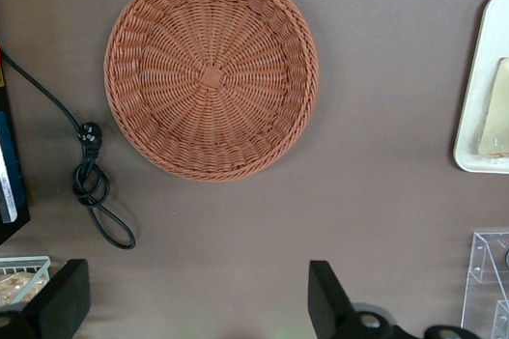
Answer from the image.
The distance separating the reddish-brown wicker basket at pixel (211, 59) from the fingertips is 42.0 cm.
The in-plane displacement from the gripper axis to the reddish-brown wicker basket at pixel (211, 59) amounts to 1.2 cm left and 11.3 cm up.
